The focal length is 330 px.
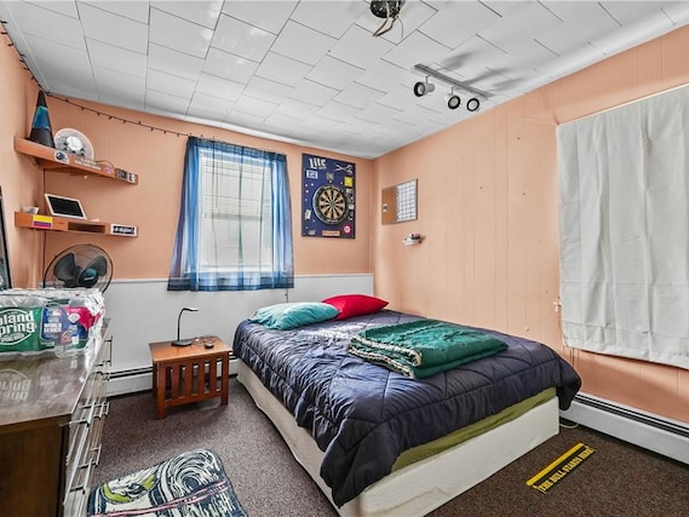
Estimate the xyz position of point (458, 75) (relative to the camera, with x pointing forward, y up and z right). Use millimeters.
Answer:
(2549, 1411, 880)

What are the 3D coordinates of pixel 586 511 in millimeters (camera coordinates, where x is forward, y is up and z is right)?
(1598, -1232, 1180)

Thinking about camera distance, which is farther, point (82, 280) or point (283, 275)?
point (283, 275)

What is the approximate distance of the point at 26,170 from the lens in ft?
7.93

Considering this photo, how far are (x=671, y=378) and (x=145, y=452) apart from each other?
3309 mm

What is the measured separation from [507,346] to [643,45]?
2144 mm

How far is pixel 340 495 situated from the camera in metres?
1.37

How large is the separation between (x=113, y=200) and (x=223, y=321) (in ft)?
4.94

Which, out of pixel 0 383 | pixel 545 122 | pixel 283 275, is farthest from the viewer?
pixel 283 275

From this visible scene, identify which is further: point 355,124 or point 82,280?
point 355,124

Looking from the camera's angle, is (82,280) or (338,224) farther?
(338,224)

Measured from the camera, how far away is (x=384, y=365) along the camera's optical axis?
194 centimetres

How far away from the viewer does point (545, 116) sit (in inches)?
104

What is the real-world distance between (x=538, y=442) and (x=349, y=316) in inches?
72.5

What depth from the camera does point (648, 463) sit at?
1.95m

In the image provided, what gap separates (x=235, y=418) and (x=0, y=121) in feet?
7.85

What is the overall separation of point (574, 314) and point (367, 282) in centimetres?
252

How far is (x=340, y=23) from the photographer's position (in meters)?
1.99

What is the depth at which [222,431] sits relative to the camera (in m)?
2.35

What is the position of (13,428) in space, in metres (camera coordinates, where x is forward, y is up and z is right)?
(0.86, -0.44, -0.85)

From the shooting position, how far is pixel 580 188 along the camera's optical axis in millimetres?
2411

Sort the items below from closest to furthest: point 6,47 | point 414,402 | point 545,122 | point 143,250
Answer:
1. point 414,402
2. point 6,47
3. point 545,122
4. point 143,250

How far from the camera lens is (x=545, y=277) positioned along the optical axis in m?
2.66
